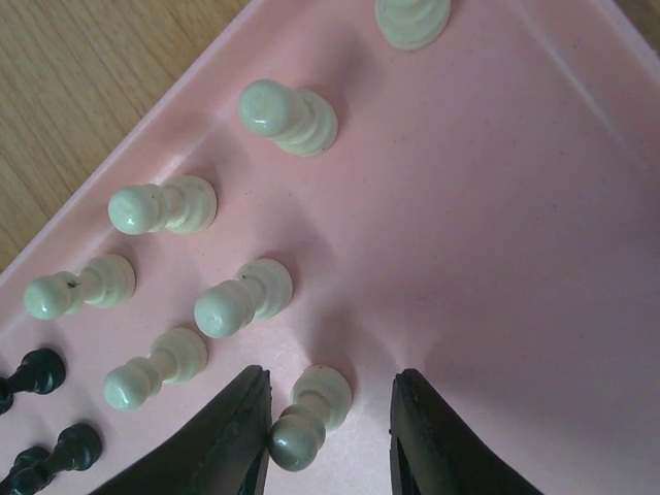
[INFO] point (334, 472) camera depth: 11 centimeters
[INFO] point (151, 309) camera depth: 12 centimeters
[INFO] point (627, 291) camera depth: 8 centimeters
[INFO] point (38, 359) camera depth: 14 centimeters
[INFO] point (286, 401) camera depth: 11 centimeters
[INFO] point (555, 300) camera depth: 9 centimeters
